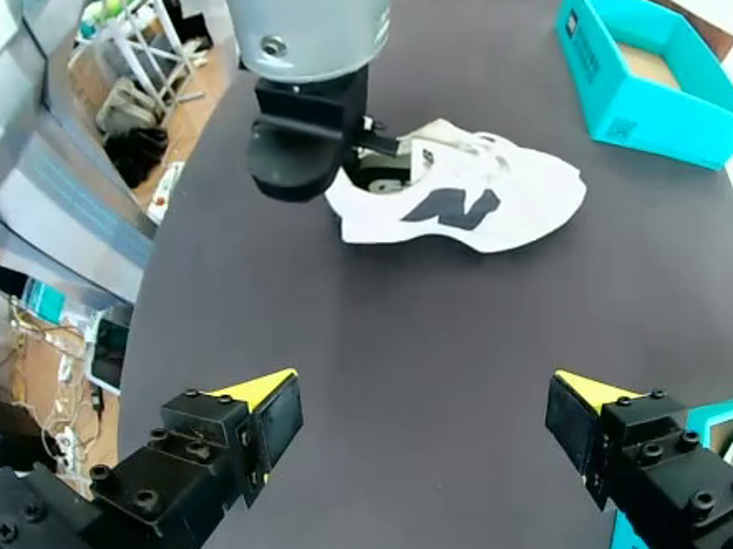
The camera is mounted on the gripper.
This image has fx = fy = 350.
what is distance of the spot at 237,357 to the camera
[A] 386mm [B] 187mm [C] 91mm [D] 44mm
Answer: A
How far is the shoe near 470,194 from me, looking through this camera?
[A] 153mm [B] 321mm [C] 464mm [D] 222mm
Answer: B
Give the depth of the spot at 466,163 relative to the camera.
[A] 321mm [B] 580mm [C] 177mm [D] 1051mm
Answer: A
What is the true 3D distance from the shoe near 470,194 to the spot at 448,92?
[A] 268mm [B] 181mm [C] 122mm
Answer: A
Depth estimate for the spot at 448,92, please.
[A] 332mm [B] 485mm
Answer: B
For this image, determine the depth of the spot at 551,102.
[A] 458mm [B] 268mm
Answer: A
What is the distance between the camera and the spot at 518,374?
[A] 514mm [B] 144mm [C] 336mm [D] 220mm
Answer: C
